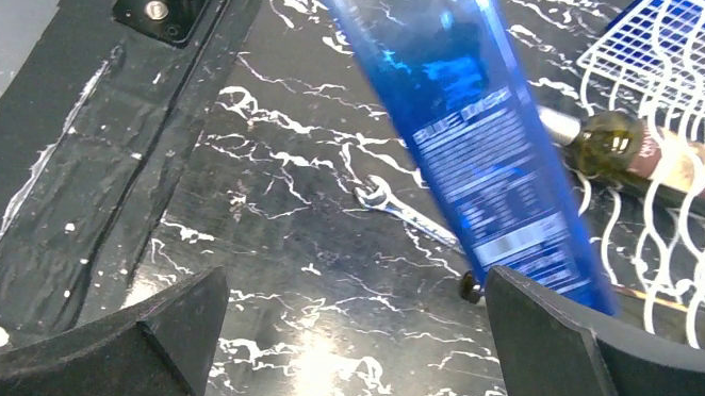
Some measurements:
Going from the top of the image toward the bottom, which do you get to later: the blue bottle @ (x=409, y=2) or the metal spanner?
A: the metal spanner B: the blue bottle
A
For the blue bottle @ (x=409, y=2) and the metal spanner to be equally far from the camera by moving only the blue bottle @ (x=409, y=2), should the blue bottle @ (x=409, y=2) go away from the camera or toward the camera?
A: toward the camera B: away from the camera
B
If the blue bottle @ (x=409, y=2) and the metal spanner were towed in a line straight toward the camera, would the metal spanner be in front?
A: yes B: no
B
